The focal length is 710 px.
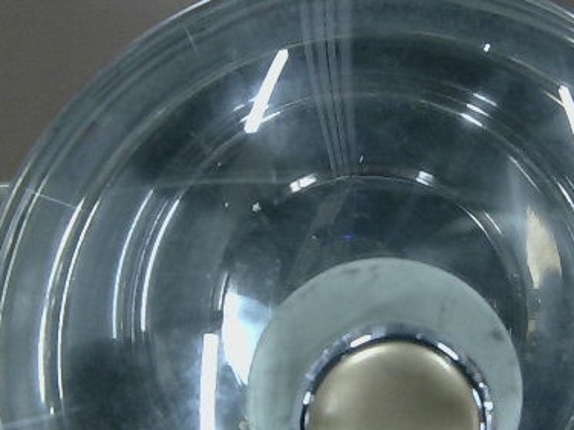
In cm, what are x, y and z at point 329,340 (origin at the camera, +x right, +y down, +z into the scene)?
(1.0, 2.9, 16.5)

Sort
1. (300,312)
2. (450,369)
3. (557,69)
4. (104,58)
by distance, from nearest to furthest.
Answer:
(450,369) → (300,312) → (557,69) → (104,58)

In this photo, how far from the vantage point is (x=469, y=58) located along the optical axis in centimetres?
20.8

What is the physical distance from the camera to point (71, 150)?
21.1 cm

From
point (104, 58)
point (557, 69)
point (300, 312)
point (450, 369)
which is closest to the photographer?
point (450, 369)

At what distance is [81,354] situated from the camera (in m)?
0.223

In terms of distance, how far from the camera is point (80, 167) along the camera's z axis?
214mm

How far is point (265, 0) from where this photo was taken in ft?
0.669

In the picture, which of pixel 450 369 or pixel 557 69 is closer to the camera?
pixel 450 369

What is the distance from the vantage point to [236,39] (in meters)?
0.208

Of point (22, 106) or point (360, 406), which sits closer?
point (360, 406)

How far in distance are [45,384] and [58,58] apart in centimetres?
18.6

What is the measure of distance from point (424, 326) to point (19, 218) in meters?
0.124

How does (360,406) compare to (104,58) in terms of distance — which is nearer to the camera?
(360,406)

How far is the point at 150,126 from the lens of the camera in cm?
21.6

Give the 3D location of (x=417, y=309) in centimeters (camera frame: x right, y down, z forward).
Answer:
(3.1, 2.3, 17.0)

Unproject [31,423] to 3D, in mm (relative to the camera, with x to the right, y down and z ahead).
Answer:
(-74, 61, 217)

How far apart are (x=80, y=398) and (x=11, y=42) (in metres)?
0.202

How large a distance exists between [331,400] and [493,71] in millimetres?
113

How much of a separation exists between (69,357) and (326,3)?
13.0 centimetres

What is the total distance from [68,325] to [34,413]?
0.088 ft

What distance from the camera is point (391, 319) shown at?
0.550ft

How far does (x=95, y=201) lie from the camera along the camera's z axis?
21.8cm
